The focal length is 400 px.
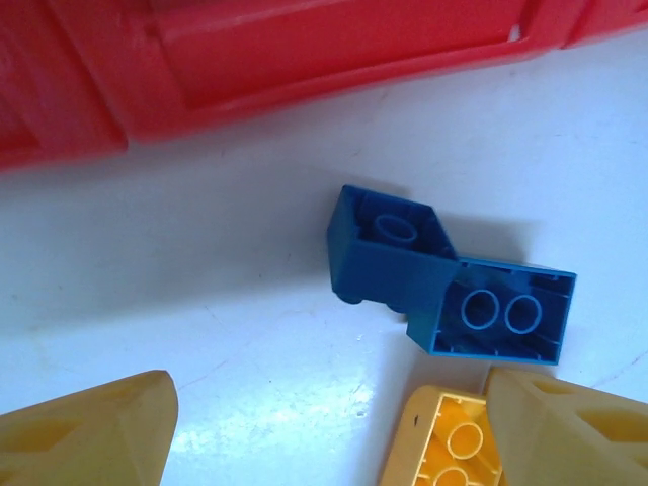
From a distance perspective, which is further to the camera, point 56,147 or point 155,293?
point 155,293

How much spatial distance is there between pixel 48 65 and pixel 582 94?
169 mm

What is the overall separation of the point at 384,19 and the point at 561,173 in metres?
0.100

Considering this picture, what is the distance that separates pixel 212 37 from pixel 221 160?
5.0 cm

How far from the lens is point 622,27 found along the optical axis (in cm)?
11.2

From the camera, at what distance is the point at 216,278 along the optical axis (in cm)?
13.2

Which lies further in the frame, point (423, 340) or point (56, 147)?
point (423, 340)

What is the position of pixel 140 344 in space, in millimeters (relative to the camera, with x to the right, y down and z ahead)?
(-60, 33, 129)

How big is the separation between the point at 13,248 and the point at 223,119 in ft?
0.258

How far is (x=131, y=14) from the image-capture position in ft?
0.235

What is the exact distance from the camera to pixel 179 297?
13.0cm

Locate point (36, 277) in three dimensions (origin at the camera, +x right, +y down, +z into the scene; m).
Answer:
(-0.089, 0.011, 0.122)

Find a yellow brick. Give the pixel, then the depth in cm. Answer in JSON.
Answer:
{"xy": [451, 444], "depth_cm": 13.1}

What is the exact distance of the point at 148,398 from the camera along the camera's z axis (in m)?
0.081

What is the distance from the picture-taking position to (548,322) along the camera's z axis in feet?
0.445

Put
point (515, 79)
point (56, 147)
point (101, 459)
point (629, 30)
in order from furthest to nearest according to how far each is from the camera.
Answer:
point (515, 79) → point (629, 30) → point (56, 147) → point (101, 459)

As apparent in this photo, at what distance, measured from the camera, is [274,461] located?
0.468 feet

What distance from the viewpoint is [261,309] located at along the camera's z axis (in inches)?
5.33
